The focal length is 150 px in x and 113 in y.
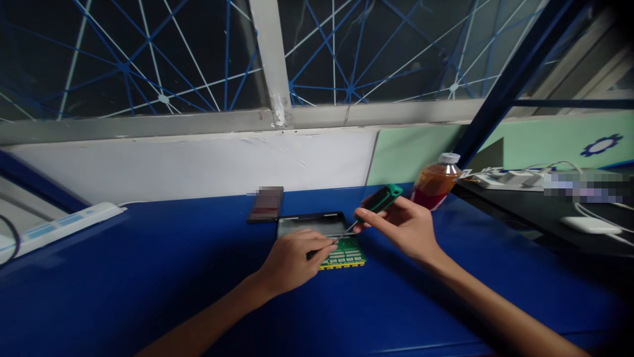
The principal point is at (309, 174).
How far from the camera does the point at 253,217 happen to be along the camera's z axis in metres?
0.38

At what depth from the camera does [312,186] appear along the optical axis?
498 millimetres

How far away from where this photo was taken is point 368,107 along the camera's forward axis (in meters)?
0.45

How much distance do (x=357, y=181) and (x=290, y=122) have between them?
1.048 ft

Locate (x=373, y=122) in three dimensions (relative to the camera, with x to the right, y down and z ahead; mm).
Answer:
(200, -214, 473)

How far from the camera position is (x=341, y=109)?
0.45m

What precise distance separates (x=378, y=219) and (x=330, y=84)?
1.486 feet

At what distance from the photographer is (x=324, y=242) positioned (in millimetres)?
239

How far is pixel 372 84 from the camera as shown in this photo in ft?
1.38

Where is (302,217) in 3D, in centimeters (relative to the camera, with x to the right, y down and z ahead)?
(-1.5, 13.1, 35.6)

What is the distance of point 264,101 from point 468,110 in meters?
0.63

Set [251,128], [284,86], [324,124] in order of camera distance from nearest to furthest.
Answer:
[284,86], [251,128], [324,124]

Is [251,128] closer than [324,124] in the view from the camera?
Yes

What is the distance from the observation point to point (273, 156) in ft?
1.35

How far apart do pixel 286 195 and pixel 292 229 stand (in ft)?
0.56

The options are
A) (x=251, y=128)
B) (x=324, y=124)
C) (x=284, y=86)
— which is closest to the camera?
(x=284, y=86)

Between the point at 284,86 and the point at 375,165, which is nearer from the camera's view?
the point at 284,86

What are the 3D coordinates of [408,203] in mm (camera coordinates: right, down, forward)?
(129, 49, 198)

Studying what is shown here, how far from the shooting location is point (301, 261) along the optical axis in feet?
0.66

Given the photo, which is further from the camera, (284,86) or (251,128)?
(251,128)

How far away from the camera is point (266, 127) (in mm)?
426

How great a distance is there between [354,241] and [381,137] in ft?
1.08

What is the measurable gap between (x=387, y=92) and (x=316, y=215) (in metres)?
0.49
